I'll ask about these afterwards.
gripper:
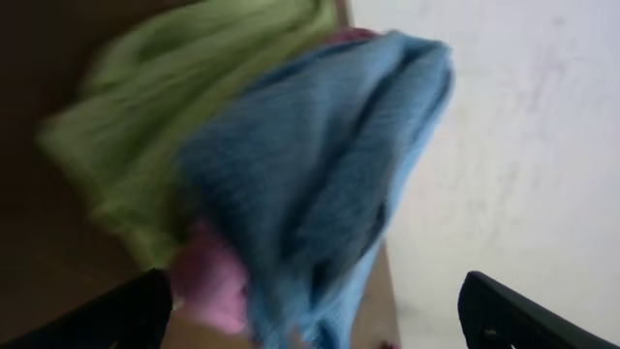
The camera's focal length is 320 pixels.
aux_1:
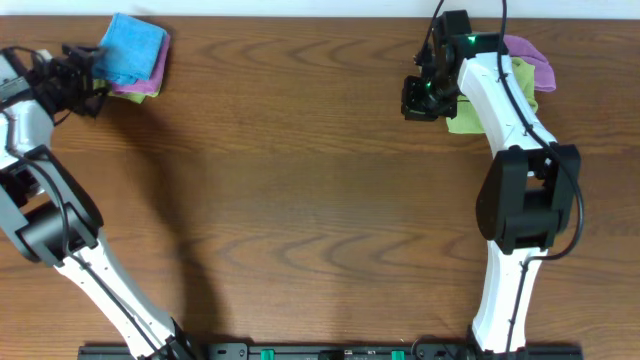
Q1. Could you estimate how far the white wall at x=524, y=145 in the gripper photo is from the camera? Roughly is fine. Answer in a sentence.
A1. The camera is separated from the white wall at x=524, y=145 in the gripper photo by 33 centimetres.

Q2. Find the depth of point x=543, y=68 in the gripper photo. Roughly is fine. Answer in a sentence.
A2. Point x=543, y=68 in the gripper photo appears at a camera distance of 27 centimetres.

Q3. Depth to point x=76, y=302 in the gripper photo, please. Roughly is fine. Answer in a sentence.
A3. The depth of point x=76, y=302 in the gripper photo is 12 centimetres.

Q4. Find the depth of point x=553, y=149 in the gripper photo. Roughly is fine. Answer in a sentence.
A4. Along the camera's viewing axis, point x=553, y=149 in the gripper photo is 32 centimetres out.

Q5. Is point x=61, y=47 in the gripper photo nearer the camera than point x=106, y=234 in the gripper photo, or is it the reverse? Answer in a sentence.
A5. Between point x=61, y=47 in the gripper photo and point x=106, y=234 in the gripper photo, the one closer to the camera is point x=61, y=47 in the gripper photo.

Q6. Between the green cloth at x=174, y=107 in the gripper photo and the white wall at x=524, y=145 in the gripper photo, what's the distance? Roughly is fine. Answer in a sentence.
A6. The estimated distance from the white wall at x=524, y=145 in the gripper photo to the green cloth at x=174, y=107 in the gripper photo is 35 centimetres.

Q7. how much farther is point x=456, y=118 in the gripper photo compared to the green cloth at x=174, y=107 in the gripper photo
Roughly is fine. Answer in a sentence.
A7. The difference in camera distance, point x=456, y=118 in the gripper photo minus the green cloth at x=174, y=107 in the gripper photo, is 22 centimetres.

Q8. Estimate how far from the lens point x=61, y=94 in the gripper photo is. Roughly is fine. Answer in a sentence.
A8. Looking through the camera, point x=61, y=94 in the gripper photo is about 10 centimetres away.

